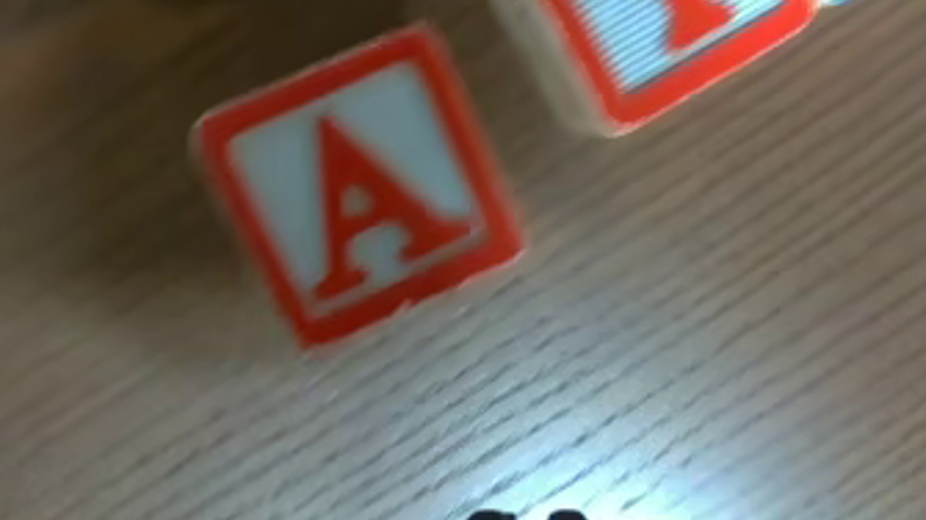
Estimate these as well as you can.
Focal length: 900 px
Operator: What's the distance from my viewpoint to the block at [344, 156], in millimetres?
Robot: Depth: 102 mm.
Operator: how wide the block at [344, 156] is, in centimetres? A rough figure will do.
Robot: It's about 3 cm across.
